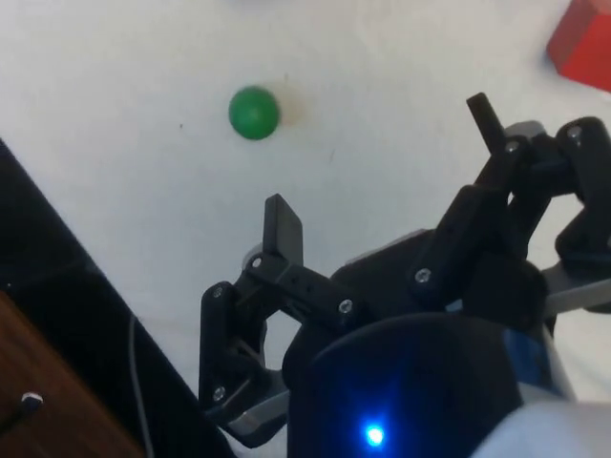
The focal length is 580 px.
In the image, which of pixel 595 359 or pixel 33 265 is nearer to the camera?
pixel 595 359

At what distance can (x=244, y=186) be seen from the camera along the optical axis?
569 millimetres

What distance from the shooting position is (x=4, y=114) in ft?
1.80

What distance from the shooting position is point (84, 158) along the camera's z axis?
0.57 meters

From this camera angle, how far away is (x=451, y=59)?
0.46m

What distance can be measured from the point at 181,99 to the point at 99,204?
166mm

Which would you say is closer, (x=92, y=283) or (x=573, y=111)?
(x=573, y=111)

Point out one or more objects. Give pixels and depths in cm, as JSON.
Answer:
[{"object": "red cube", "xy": [584, 45], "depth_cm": 39.4}]

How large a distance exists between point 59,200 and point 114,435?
525 millimetres

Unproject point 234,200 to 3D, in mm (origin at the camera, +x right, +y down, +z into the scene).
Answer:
(-73, -39, 583)

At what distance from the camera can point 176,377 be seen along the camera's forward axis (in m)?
0.80

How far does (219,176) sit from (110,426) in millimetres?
594

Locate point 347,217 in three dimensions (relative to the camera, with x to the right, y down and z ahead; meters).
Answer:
(0.039, -0.022, 0.578)

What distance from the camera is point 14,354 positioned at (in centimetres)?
86.5

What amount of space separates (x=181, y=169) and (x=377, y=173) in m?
0.19

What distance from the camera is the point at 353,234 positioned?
1.940 feet

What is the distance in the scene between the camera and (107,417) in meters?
0.95
